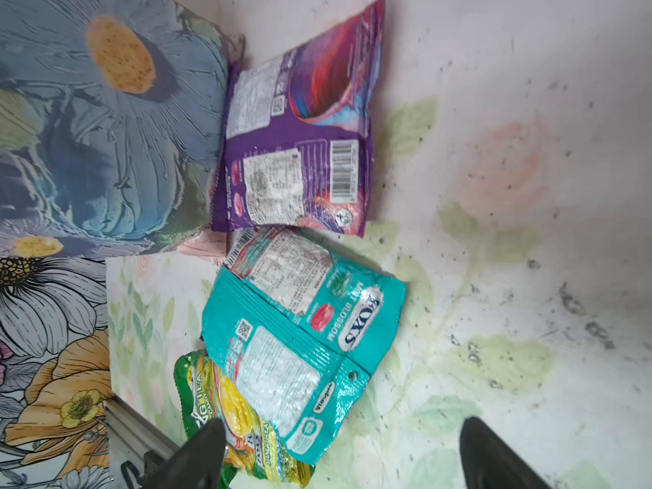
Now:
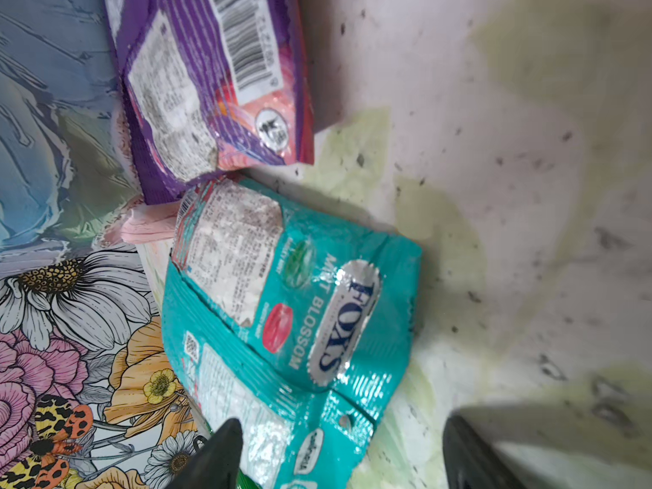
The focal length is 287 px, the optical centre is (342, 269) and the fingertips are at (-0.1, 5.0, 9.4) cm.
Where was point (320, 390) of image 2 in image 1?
[342, 354]
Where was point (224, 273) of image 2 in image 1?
[286, 283]
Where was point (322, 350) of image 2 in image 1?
[348, 331]
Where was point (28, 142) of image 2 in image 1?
[167, 178]
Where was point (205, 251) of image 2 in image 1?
[270, 269]
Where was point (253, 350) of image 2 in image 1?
[303, 329]
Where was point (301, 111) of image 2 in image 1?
[361, 214]
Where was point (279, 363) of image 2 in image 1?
[321, 337]
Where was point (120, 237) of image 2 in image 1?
[177, 248]
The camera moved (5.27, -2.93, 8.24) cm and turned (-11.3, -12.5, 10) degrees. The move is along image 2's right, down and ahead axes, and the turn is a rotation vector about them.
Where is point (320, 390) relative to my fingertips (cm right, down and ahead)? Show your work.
Match in image 1: (342, 354)
Lens distortion: small
With the camera's turn undone = (342, 354) rotated by (11.3, 12.5, -10) degrees = (414, 290)
Disparity in y = 290 - 390 = -100 px
Pixels from centre = 290 - 269 = 21 px
Depth = (focal length * move down - pixels from centre * move ahead) / disparity = (287 * (-2.93) - 21 * 8.24) / (-100) = (-840.91 - 173.04) / (-100) = -1013.95 / (-100) = 10.1 cm
Right of the camera ~ -0.8 cm
Down from the camera ~ 3.9 cm
Offset = (right, down, depth) - fingertips = (-0.8, 3.9, 10.1) - (-0.1, 5.0, 9.4) = (-0.7, -1.1, 0.7) cm
Between the fingers? maybe
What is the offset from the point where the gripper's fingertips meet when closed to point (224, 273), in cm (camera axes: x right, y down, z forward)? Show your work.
Match in image 1: (286, 283)
Lens distortion: small
With the camera's turn undone = (286, 283) rotated by (11.3, 12.5, -10) degrees = (347, 230)
Disparity in x = 347 - 224 = 123 px
Pixels from centre = 347 - 342 = 5 px
Depth = (focal length * move right - pixels from centre * move ahead) / disparity = (287 * 5.27 - 5 * 8.24) / 123 = (1512.49 - 41.2) / 123 = 1471.29 / 123 = 12.0 cm
Right of the camera = (x - centre x) * depth / focal length = (224 - 342) * 12.0 / 287 = -4.9 cm
Down from the camera = (y - centre y) * depth / focal length = (273 - 269) * 12.0 / 287 = 0.2 cm
Offset = (right, down, depth) - fingertips = (-4.9, 0.2, 12.0) - (-0.1, 5.0, 9.4) = (-4.8, -4.8, 2.6) cm
Between the fingers? no
